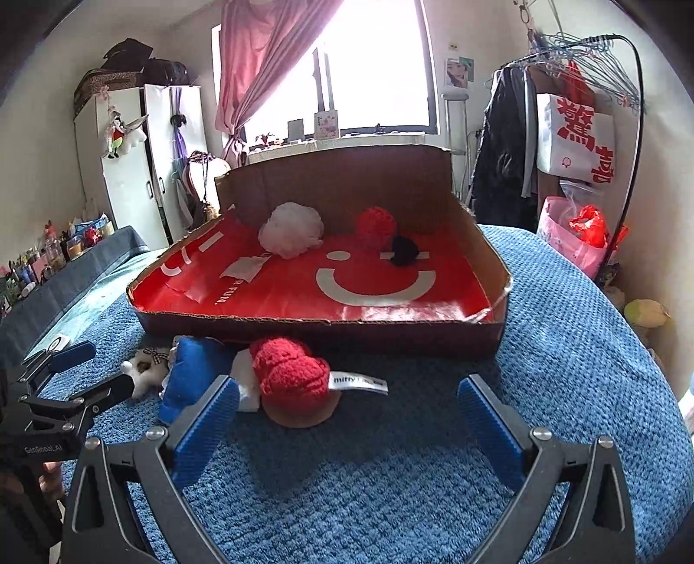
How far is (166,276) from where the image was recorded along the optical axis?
279mm

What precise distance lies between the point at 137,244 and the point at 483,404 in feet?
5.343

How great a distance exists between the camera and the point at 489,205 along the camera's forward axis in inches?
40.07

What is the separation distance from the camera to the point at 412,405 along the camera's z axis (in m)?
0.161

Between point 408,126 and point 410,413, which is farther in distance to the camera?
point 408,126

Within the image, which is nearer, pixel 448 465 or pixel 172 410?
pixel 448 465

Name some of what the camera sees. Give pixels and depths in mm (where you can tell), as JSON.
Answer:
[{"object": "white wardrobe", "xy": [143, 161], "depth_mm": 1164}, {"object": "red plush", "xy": [291, 373], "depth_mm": 143}, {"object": "clothes rack", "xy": [637, 108]}]

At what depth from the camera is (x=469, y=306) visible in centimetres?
22.0

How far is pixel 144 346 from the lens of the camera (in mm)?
228

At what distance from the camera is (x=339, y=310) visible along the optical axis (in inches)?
9.82

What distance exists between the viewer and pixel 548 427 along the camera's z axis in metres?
0.122

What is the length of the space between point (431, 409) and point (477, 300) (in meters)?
0.105

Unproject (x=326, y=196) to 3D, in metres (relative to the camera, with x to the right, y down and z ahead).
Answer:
(-0.033, -0.159, 0.382)

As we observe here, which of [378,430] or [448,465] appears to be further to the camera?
[378,430]

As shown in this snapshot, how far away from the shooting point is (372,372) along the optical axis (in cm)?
18.7

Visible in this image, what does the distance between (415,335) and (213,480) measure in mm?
163

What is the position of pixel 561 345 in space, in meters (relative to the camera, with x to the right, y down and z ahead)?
(0.188, 0.039, 0.176)

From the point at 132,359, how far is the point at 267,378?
0.172 metres
